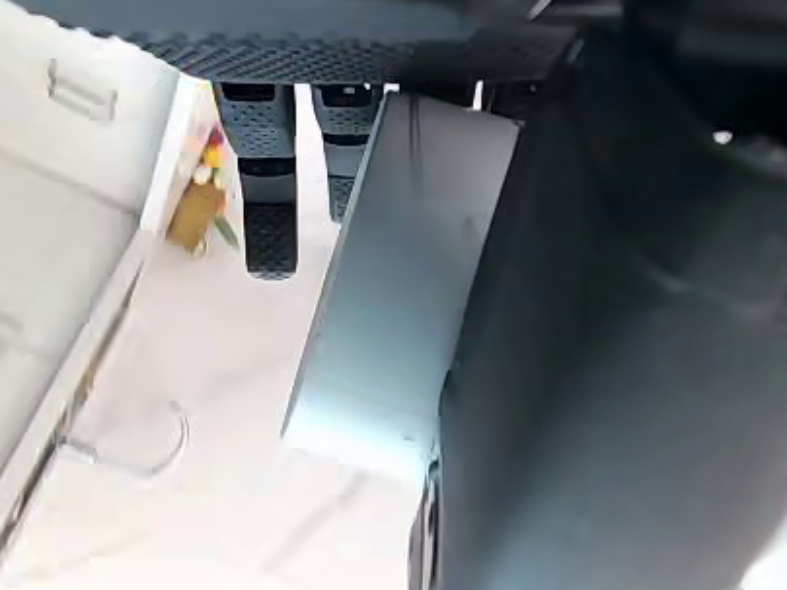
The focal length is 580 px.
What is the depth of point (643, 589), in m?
0.06
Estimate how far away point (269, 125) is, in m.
0.14
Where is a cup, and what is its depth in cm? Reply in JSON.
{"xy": [398, 275], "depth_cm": 8.7}
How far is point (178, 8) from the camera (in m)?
0.06
